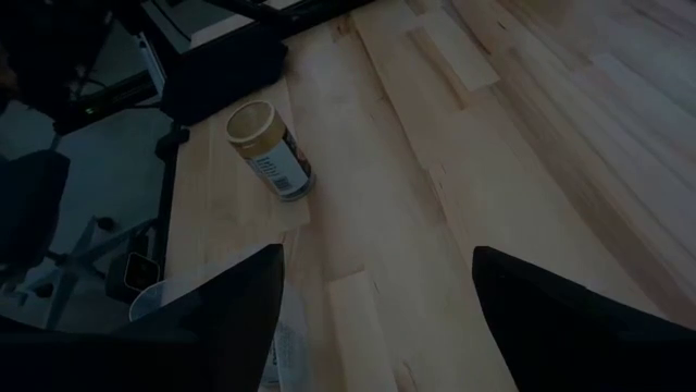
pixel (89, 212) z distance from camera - 1.953 m
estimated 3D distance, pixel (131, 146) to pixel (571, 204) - 2.480 m
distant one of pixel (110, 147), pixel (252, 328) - Pixel (110, 147)
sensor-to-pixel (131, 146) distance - 2.204 m
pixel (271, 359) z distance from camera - 0.263 m
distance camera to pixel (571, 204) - 0.328 m
